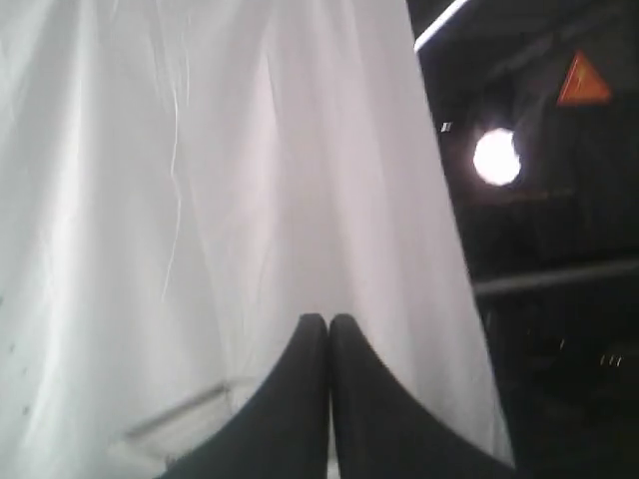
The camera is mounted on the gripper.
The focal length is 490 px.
<question>Which one is deeper in the image, the spot at pixel <140, 73> or the spot at pixel <345, 248>?</question>
<answer>The spot at pixel <140, 73></answer>
<question>I want to know how far the spot at pixel <623, 182> is from the spot at pixel <392, 261>. A rough figure will do. Write numbers in words.</question>
<answer>Ninety-six centimetres</answer>
<question>Are the camera and the spot at pixel <623, 182> separated by more than 70 centimetres? Answer yes or no.</question>
<answer>Yes</answer>
<question>Tell me the distance from the camera to the spot at pixel <25, 60>. A rough figure will do. Write numbers in words.</question>
<answer>Sixty-eight centimetres</answer>
